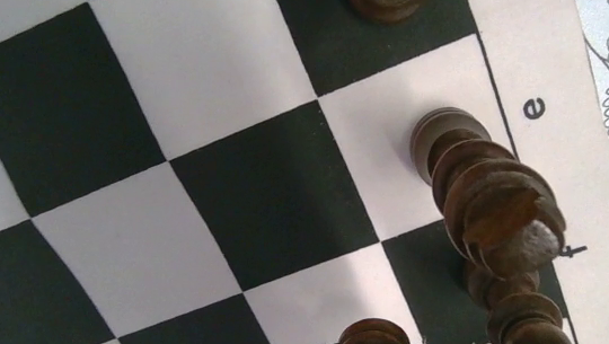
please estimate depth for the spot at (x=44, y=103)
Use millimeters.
117 millimeters.
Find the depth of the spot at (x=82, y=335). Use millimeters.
133 millimeters.
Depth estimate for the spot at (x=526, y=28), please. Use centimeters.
10.0 centimeters.
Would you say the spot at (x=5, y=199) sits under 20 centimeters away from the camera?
Yes.
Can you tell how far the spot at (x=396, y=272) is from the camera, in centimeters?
11.8 centimeters.
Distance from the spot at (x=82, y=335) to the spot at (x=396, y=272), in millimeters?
84 millimeters.
